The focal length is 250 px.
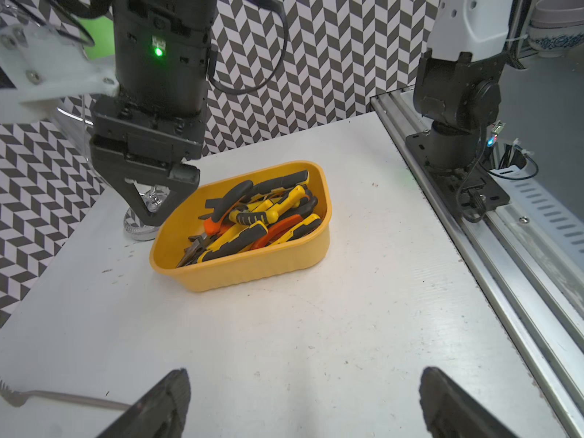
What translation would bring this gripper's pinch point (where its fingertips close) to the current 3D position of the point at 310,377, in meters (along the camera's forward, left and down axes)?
(0.141, -0.018, 0.091)

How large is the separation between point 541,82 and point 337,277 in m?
0.504

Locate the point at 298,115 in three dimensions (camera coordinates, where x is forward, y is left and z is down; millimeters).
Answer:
(626, -20, -239)

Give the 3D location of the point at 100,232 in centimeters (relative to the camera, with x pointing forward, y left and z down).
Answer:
(50.6, 39.6, 2.9)

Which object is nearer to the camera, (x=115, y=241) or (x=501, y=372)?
(x=501, y=372)

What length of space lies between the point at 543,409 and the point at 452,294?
103 millimetres

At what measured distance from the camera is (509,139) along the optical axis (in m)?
0.373

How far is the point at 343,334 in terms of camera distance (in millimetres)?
254

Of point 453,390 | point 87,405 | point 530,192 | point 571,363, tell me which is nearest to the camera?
point 453,390

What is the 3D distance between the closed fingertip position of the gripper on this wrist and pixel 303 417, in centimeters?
16.6

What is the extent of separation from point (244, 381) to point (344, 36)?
2.004ft

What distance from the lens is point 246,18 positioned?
51.2 cm

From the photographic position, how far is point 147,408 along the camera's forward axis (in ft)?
0.228

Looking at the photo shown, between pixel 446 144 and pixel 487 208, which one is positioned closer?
pixel 487 208

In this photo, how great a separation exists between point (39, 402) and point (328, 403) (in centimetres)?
35.6

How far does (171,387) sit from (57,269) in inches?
21.77

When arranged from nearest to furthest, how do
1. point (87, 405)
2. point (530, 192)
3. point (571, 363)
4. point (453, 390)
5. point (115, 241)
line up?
point (453, 390) < point (571, 363) < point (87, 405) < point (530, 192) < point (115, 241)

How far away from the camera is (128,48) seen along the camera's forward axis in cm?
15.6

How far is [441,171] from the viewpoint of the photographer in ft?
1.159

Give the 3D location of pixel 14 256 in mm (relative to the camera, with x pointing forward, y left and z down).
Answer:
(440, 500, 63)

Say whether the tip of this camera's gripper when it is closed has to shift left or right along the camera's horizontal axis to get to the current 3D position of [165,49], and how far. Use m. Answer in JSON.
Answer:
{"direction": "left", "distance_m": 0.079}

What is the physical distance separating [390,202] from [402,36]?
38.7cm

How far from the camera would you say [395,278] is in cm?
28.2

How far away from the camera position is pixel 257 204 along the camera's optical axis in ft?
1.069

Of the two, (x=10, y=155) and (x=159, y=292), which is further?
(x=10, y=155)

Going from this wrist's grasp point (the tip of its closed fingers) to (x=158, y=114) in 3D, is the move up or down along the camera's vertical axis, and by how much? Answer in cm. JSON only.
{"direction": "up", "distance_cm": 12.4}

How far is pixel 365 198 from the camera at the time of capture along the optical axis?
381mm
